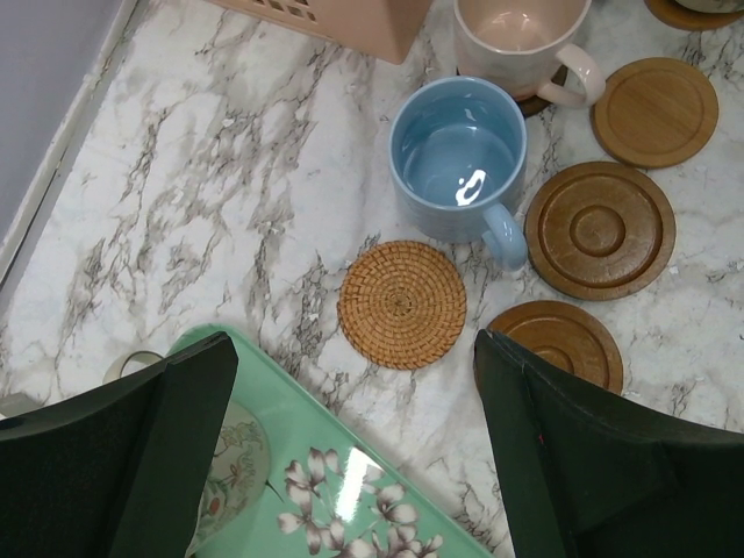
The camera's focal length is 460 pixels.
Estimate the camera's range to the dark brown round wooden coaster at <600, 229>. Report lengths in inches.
13.9
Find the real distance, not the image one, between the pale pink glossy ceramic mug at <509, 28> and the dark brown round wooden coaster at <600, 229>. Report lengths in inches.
7.2
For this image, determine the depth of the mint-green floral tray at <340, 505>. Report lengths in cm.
37.4
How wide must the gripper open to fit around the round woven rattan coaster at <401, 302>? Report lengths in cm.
10.6
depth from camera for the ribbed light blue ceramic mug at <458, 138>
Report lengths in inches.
14.4
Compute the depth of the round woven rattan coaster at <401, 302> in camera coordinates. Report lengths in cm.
37.9
